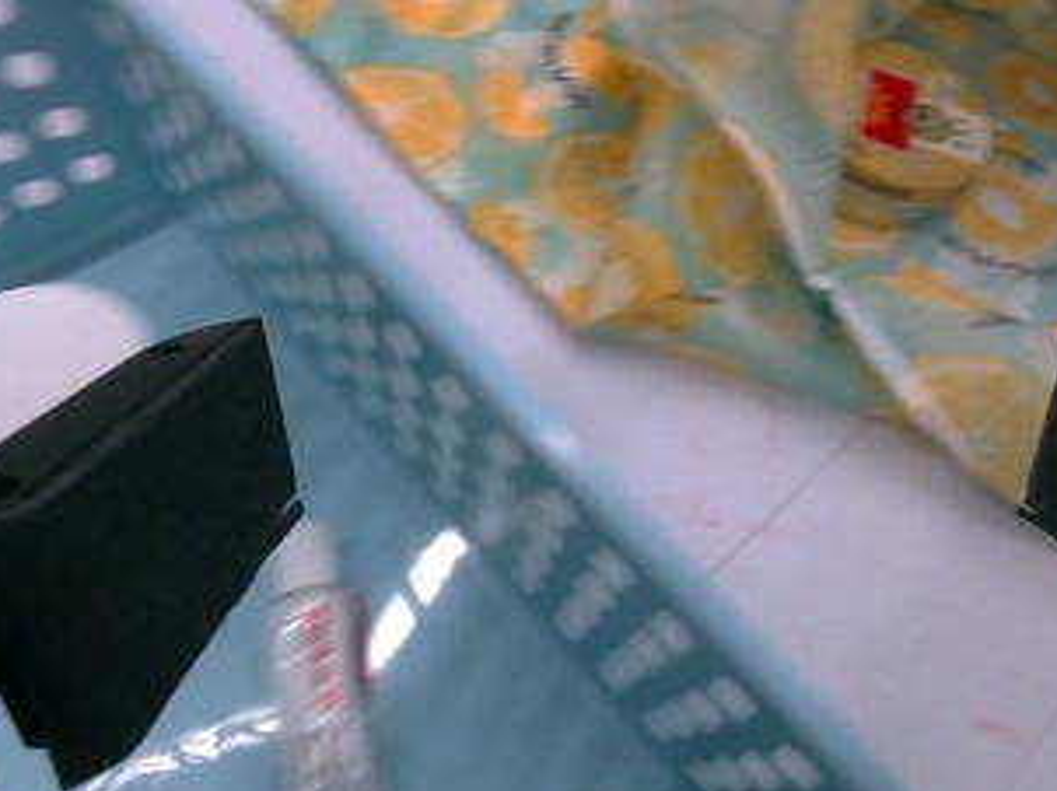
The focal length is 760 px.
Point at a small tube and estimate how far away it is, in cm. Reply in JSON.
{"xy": [320, 684], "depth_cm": 16.2}
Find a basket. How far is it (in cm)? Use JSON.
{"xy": [446, 435], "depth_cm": 16.2}
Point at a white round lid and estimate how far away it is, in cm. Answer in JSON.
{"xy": [19, 362], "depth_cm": 14.7}
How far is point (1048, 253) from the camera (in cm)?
28.2
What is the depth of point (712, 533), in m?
0.217
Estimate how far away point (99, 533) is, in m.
0.060
